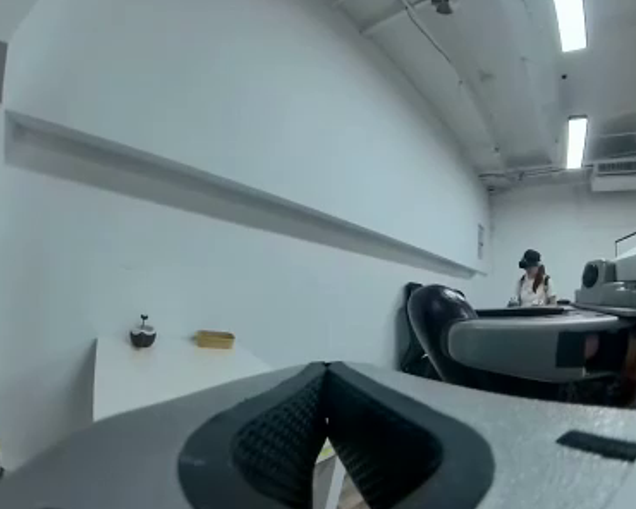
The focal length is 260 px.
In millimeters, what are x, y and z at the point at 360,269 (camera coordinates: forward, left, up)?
(1950, -319, -113)

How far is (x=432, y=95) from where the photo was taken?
242.1 centimetres

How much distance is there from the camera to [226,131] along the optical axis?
1.059 meters

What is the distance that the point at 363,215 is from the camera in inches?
68.22

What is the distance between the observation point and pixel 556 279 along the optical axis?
343.9 cm

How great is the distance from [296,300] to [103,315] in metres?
1.001

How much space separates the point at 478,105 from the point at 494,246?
2.840 metres

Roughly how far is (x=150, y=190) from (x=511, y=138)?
4.256 meters

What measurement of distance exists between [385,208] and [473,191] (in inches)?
101.51

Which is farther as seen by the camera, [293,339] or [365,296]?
[365,296]

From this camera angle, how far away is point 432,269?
9.306 feet

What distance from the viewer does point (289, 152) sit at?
1.305m

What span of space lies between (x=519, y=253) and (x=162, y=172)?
17.002 ft

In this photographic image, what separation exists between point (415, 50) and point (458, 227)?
2.129m

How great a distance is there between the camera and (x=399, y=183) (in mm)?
2052

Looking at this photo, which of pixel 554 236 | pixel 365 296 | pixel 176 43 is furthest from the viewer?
pixel 554 236

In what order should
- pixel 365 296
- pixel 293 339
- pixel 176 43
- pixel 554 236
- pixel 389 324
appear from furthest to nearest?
pixel 554 236, pixel 389 324, pixel 365 296, pixel 293 339, pixel 176 43

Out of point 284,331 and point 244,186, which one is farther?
point 284,331

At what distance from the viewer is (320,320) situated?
5.554 ft

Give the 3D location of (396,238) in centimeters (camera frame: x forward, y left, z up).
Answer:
(201.5, -62.4, 12.7)

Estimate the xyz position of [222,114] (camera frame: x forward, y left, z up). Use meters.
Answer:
(1.040, 0.435, 0.630)

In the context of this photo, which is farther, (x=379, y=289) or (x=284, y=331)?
(x=379, y=289)

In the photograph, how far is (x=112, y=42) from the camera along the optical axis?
676mm
